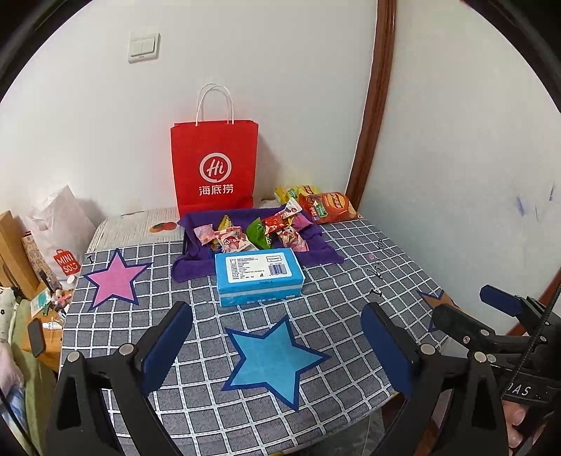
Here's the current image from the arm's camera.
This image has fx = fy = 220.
pixel (109, 222) depth ... 52.9 centimeters.
camera range to pixel (407, 201) ... 65.6 centimeters.
closer one (pixel (296, 113), pixel (261, 330)) ... Pixel (261, 330).
pixel (378, 248) z distance from camera ... 57.6 centimeters.
